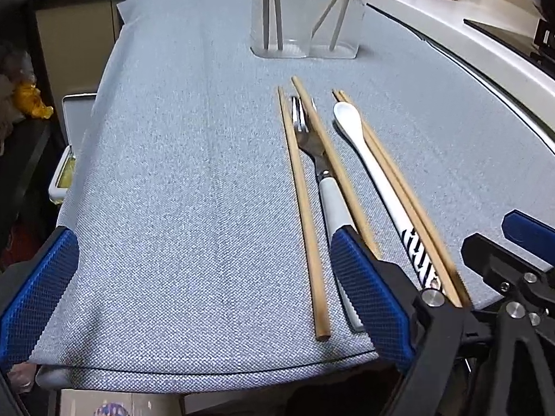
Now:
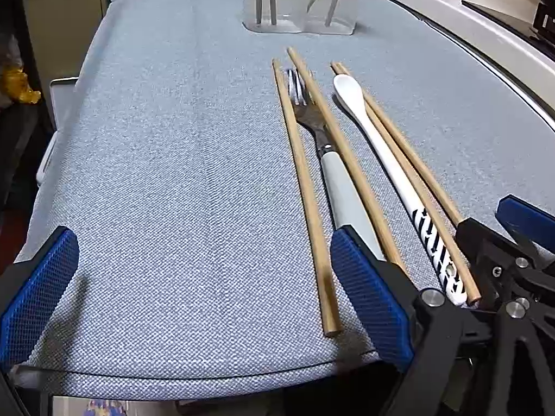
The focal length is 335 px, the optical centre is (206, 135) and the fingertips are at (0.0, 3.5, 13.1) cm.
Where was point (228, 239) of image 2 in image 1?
[234, 255]
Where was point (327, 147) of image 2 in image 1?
[325, 173]
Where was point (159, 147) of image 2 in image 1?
[174, 172]
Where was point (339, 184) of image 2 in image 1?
[335, 208]
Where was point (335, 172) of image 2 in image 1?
[332, 197]
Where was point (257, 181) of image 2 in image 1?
[261, 204]
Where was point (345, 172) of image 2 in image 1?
[340, 197]
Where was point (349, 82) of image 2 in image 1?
[349, 109]
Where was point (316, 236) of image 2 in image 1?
[312, 254]
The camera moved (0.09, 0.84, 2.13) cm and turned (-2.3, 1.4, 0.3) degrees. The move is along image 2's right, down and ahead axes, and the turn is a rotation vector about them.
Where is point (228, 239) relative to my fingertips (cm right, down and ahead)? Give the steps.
In image 1: (234, 255)
Lens distortion: small
With the camera's turn undone = (234, 255) rotated by (2.3, -1.4, -0.3) degrees = (226, 240)
Disparity in x = 226 − 228 = -2 px, too small to triangulate
Depth by eye ≈ 14.3 cm
Right of the camera ≈ 1.0 cm
Down from the camera ≈ 4.6 cm
Offset = (right, down, depth) − fingertips = (1.0, 4.6, 14.3) − (0.0, 3.5, 13.1) = (1.0, 1.1, 1.2) cm
Between the fingers? maybe
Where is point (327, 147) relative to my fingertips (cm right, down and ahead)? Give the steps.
In image 1: (325, 173)
Lens distortion: small
With the camera's turn undone = (325, 173) rotated by (2.3, -1.4, -0.3) degrees = (316, 159)
Disparity in y = 159 − 147 = 12 px
Pixels from centre = 159 − 135 = 24 px
Depth = (focal length × move down − pixels from centre × move ahead) ÷ disparity = (335 × 0.84 − 24 × 2.13) ÷ 12 = (281.4 − 51.12) ÷ 12 = 230.28 ÷ 12 = 19.2 cm
Right of the camera ≈ 7.3 cm
Down from the camera ≈ 0.7 cm
Offset = (right, down, depth) − fingertips = (7.3, 0.7, 19.2) − (0.0, 3.5, 13.1) = (7.3, -2.8, 6.1) cm
Between the fingers? no
